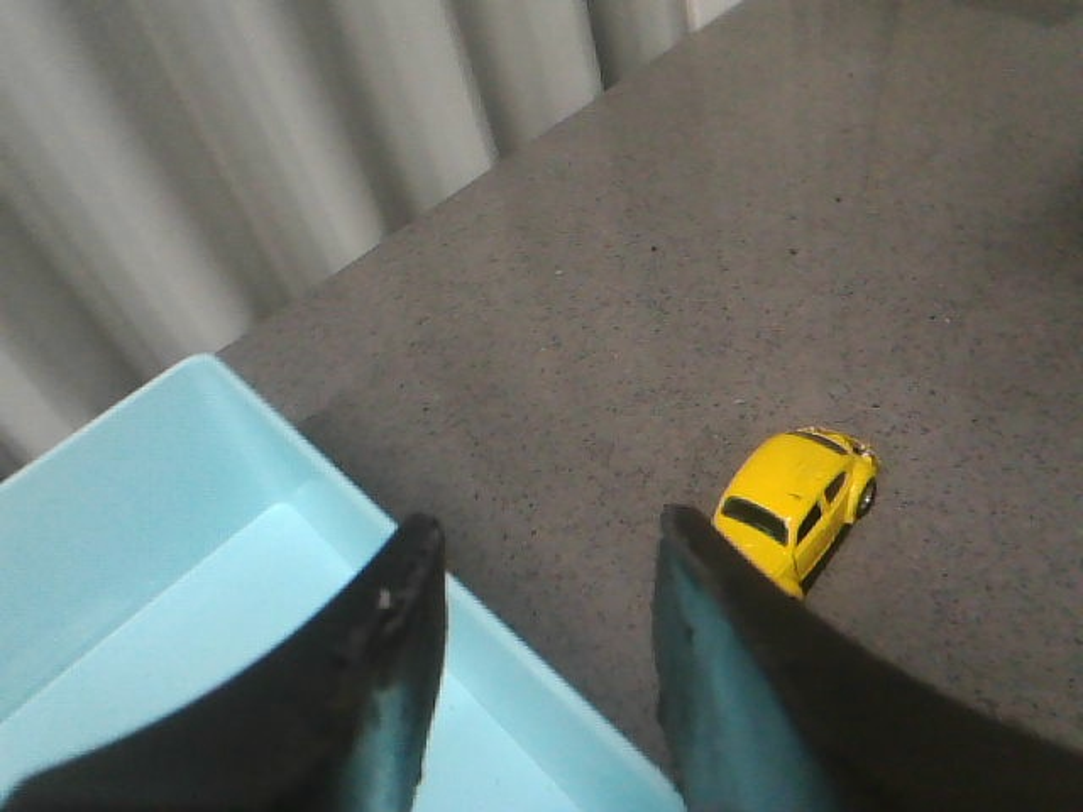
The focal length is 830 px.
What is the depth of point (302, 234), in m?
0.64
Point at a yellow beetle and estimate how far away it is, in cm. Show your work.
Pixel: (806, 482)
Edge pixels: (748, 458), (840, 529)
Size in pixels = √((840 - 748)² + (529 - 458)²) = 116 px
True size ≈ 4.8 cm
Distance = focal length · true size / size in pixels = 830 · 4.8 / 116 = 34.3 cm
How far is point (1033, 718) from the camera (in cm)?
29.9
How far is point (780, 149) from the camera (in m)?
0.62
